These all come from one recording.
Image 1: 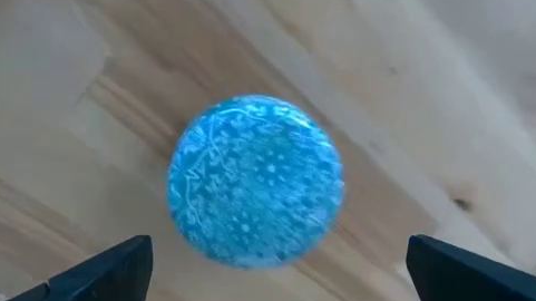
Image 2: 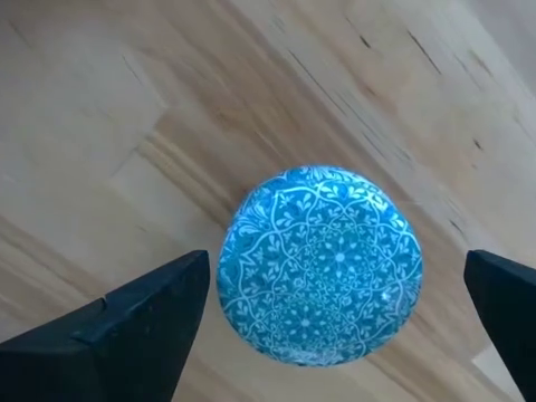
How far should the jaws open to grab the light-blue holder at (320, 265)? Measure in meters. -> 0.061 metres
